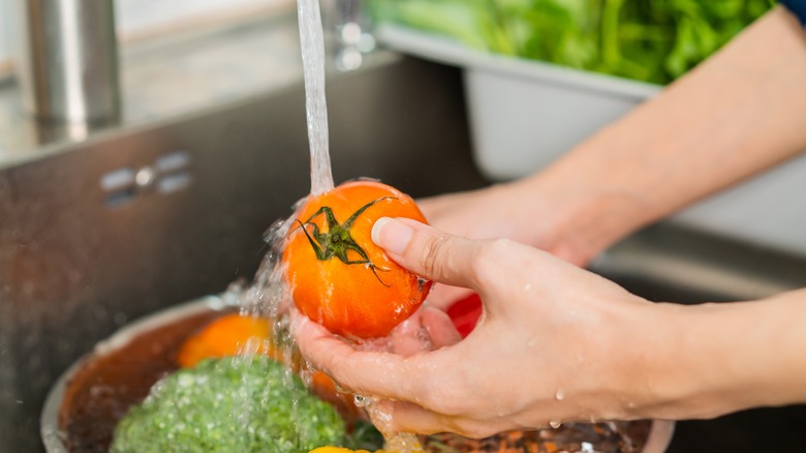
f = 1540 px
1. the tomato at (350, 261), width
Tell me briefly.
Maybe 6.7 centimeters.
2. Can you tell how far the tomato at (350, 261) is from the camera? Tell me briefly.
Somewhere near 67.1 centimeters.
